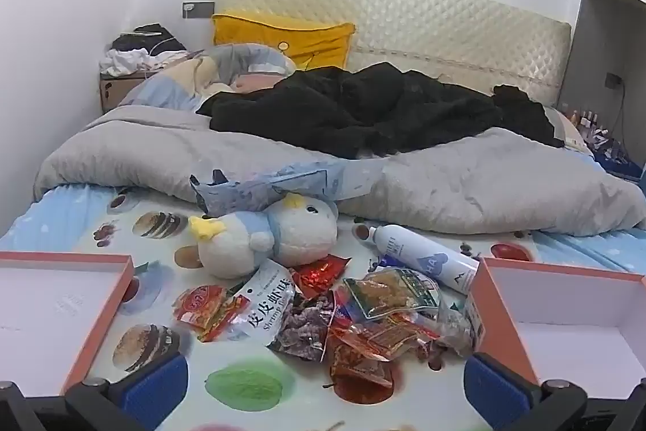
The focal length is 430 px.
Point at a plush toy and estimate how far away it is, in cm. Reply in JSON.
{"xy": [297, 231], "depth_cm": 65.8}
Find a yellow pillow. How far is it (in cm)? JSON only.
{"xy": [313, 44], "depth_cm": 178.7}
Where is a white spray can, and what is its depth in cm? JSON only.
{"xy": [450, 267], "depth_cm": 68.9}
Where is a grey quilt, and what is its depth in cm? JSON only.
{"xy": [491, 181], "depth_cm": 90.3}
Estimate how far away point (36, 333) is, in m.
0.50
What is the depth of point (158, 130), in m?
0.92
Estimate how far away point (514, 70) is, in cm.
191.2
